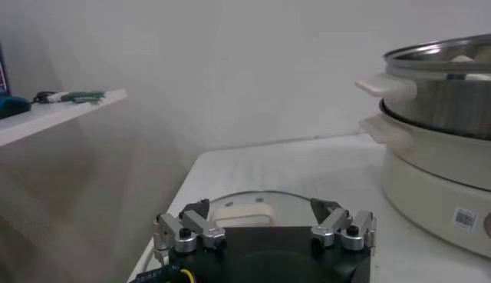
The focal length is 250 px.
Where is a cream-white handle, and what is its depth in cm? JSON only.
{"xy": [387, 87], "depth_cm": 29.5}
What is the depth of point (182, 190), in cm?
53.3
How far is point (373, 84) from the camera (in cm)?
31.6
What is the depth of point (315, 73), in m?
0.617
